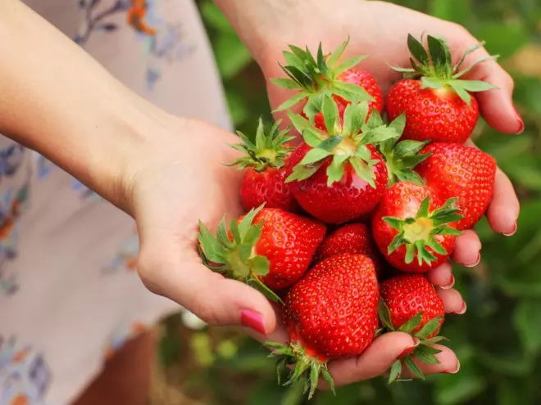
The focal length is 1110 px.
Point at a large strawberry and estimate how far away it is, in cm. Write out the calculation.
Pixel: (329, 317)
Edges: (291, 381), (365, 255)
Apparent size = √((365 − 291)² + (381 − 255)²) = 146 px
Real size ≈ 5.7 cm
Depth = focal length × real size / apparent size = 1110 × 5.7 / 146 = 43.3 cm
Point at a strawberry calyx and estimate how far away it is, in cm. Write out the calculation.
Pixel: (340, 141)
Edges: (285, 179), (387, 126)
Apparent size = √((387 − 285)² + (179 − 126)²) = 115 px
Real size ≈ 4.5 cm
Depth = focal length × real size / apparent size = 1110 × 4.5 / 115 = 43.4 cm
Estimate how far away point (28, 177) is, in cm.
49.2
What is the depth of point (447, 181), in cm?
46.3
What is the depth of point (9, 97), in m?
0.43
